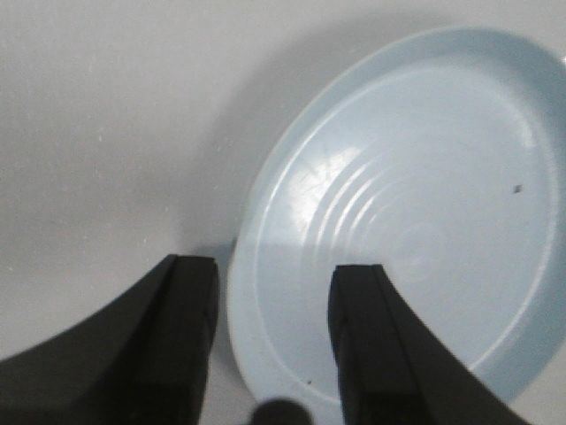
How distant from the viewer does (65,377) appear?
2.54 inches

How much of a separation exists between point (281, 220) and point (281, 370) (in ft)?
0.208

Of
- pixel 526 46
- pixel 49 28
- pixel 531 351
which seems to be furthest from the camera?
pixel 531 351

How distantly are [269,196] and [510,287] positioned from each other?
0.141 meters

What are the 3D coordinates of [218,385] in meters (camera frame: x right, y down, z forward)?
(-0.027, 0.080, 0.181)

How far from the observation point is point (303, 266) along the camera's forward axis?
177 mm

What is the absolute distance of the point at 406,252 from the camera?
19.5cm

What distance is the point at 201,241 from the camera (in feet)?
0.541

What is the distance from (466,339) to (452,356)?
6.27 inches

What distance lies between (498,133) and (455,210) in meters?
0.039

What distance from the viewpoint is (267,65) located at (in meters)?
0.155

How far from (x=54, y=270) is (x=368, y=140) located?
125 mm

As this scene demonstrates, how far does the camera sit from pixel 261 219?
0.544 feet

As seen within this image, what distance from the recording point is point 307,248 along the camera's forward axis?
176mm

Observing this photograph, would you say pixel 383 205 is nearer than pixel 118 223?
No

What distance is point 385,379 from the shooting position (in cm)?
7.4

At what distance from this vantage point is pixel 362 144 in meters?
0.174

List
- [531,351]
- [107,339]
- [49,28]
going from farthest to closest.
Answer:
[531,351]
[49,28]
[107,339]

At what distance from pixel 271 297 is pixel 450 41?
124mm

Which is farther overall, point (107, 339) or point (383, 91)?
point (383, 91)

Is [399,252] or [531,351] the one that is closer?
[399,252]

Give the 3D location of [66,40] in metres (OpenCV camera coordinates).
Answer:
(-0.067, -0.047, 0.135)

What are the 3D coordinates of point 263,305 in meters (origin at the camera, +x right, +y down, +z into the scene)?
(-0.008, 0.045, 0.175)
